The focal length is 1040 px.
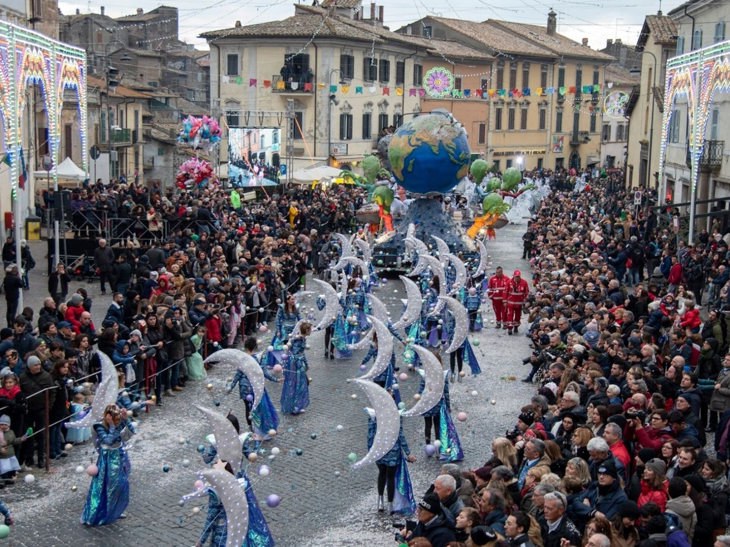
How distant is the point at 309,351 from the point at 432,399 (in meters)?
6.81

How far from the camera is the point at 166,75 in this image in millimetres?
58477

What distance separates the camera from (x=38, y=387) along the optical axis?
11807mm

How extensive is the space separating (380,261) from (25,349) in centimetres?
1435

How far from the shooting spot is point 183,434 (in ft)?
44.0

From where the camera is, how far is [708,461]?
29.5ft

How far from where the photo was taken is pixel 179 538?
400 inches

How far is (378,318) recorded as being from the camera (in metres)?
14.8

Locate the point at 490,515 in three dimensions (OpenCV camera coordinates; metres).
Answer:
(0.99, 1.90, 8.18)

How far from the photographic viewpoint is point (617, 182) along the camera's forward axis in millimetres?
54825

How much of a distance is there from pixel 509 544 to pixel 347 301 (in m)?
10.7

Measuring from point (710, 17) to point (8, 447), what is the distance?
1255 inches

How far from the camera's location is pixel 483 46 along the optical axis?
6303 cm

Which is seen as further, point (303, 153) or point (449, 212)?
point (303, 153)

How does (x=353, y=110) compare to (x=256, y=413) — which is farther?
(x=353, y=110)

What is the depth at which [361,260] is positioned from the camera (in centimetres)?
2045

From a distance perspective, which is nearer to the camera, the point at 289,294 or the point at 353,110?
the point at 289,294

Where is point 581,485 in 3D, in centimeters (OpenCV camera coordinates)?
(179, 175, 858)

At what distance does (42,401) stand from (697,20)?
108ft

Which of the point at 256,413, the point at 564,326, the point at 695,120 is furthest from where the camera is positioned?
the point at 695,120

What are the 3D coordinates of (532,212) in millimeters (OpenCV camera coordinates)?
(6926, -2533, 43118)

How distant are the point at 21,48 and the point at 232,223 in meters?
7.93

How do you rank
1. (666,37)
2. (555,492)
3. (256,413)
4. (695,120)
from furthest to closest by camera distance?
1. (666,37)
2. (695,120)
3. (256,413)
4. (555,492)
